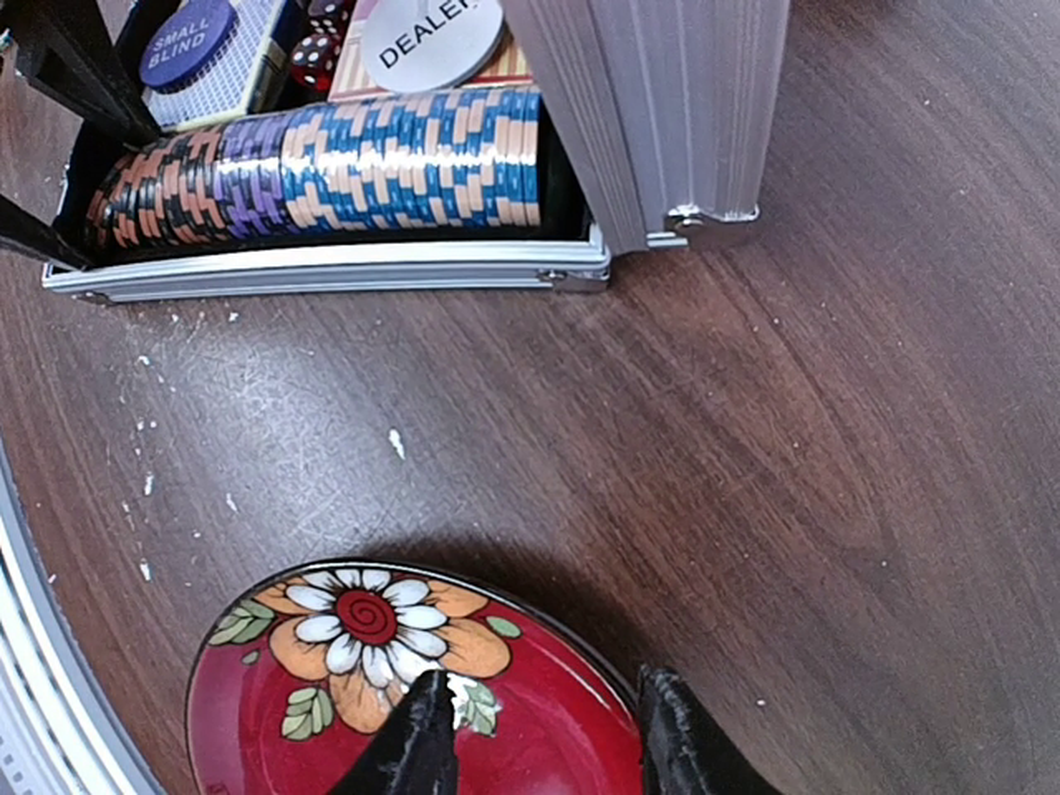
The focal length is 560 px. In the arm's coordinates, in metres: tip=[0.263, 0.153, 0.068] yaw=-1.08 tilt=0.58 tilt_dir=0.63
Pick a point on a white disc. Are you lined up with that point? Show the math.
White disc: at (421, 45)
Where the gripper would land: (562, 635)
Gap right in the picture ~ -0.035 m
Gap up in the picture ~ 0.162 m
Picture right, in the arm's axes = (cos(yaw), sin(yaw)) = (cos(-1.08), sin(-1.08)) = (0.471, -0.882)
Picture up, in the arm's axes = (-sin(yaw), cos(yaw)) = (0.882, 0.471)
Move = gap right * picture right + gap up * picture up = -0.035 * (0.471, -0.882) + 0.162 * (0.882, 0.471) = (0.126, 0.107) m
Target = tip + move = (0.263, 0.153) + (0.126, 0.107) = (0.389, 0.260) m
Distance to move = sqrt(0.126**2 + 0.107**2) = 0.165 m
Lined up (within 0.02 m)? 0.165 >= 0.02, so no
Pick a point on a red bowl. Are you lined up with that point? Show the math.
Red bowl: at (307, 663)
Where the gripper would land: (562, 635)
Gap right in the picture ~ -0.079 m
Gap up in the picture ~ -0.018 m
Picture right, in the arm's axes = (cos(yaw), sin(yaw)) = (cos(-1.08), sin(-1.08)) = (0.471, -0.882)
Picture up, in the arm's axes = (-sin(yaw), cos(yaw)) = (0.882, 0.471)
Move = gap right * picture right + gap up * picture up = -0.079 * (0.471, -0.882) + (-0.018) * (0.882, 0.471) = (-0.053, 0.061) m
Target = tip + move = (0.263, 0.153) + (-0.053, 0.061) = (0.210, 0.214) m
Distance to move = sqrt((-0.053)**2 + 0.061**2) = 0.081 m
Lined up (within 0.02 m)? 0.081 >= 0.02, so no
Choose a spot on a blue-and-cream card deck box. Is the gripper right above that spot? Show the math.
Blue-and-cream card deck box: at (229, 83)
Where the gripper would land: (562, 635)
Gap right in the picture ~ -0.111 m
Gap up in the picture ~ 0.174 m
Picture right, in the arm's axes = (cos(yaw), sin(yaw)) = (cos(-1.08), sin(-1.08)) = (0.471, -0.882)
Picture up, in the arm's axes = (-sin(yaw), cos(yaw)) = (0.882, 0.471)
Move = gap right * picture right + gap up * picture up = -0.111 * (0.471, -0.882) + 0.174 * (0.882, 0.471) = (0.101, 0.180) m
Target = tip + move = (0.263, 0.153) + (0.101, 0.180) = (0.364, 0.333) m
Distance to move = sqrt(0.101**2 + 0.180**2) = 0.206 m
Lined up (within 0.02 m)? 0.206 >= 0.02, so no
